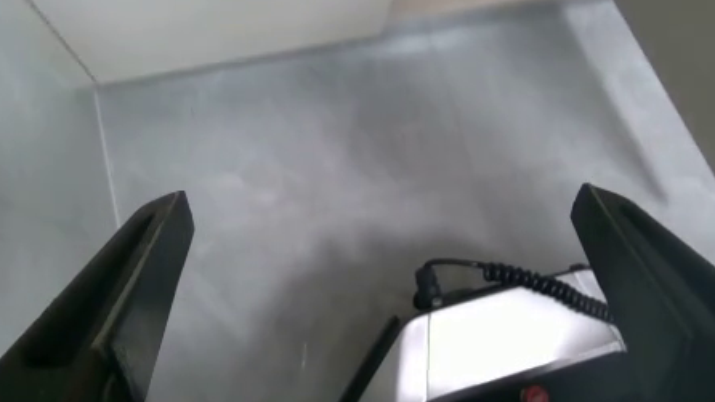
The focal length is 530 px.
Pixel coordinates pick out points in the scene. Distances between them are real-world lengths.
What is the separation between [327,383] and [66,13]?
0.550 m

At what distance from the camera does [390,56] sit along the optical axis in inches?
34.18

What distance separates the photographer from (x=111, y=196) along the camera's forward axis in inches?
29.14

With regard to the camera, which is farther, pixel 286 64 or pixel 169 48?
pixel 286 64

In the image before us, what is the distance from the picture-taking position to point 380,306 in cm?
76.7

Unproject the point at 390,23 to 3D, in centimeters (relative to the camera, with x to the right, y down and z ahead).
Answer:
(4.5, -24.7, 74.2)

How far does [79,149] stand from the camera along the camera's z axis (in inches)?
25.17

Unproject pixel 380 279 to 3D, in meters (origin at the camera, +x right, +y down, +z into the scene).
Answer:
(0.034, 0.117, 0.778)

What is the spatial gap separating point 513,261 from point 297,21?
47.3 centimetres

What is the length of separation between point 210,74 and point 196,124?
0.272 feet

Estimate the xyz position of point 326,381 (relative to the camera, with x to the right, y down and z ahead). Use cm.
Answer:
(-4.4, 25.7, 73.0)

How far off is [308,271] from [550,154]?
439 millimetres

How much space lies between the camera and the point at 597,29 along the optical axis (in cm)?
93.8

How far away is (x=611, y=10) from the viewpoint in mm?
954

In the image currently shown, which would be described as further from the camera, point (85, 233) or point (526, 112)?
point (526, 112)

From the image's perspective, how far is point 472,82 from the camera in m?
0.879

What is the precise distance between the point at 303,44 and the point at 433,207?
1.011 ft

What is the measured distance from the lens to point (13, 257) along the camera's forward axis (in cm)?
42.2

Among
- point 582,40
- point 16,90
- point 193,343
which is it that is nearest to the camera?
point 16,90

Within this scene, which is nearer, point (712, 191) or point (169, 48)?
point (169, 48)

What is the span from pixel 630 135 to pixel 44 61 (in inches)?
34.29

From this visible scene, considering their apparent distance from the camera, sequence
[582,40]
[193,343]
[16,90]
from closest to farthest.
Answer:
1. [16,90]
2. [193,343]
3. [582,40]

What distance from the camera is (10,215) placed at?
1.413 feet
